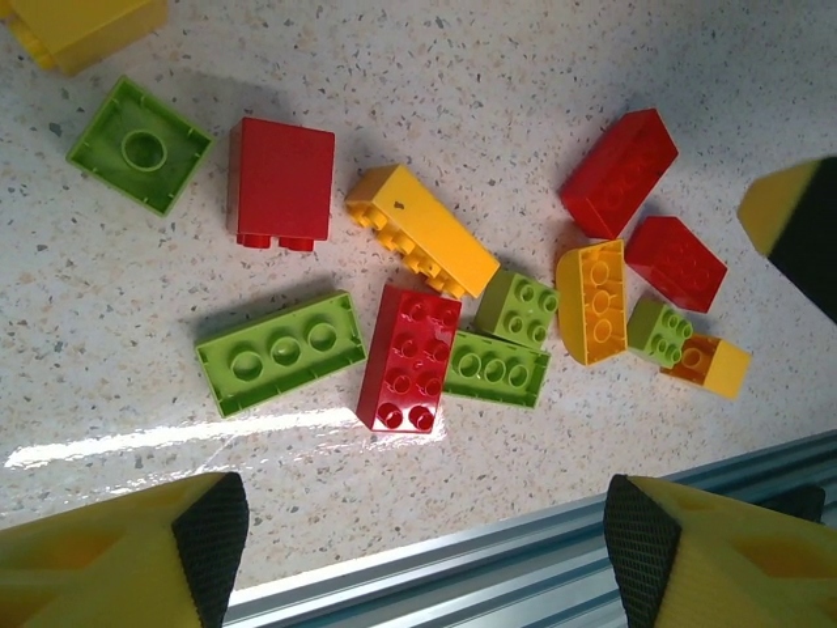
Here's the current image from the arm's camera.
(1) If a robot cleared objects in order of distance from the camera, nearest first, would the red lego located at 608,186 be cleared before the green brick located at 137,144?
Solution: no
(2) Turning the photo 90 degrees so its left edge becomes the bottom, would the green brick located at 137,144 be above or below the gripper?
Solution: below
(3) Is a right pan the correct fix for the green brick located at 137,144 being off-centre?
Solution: no
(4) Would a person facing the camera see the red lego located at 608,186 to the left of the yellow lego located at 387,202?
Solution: yes
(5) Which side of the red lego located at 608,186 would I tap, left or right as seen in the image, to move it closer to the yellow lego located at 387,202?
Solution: right
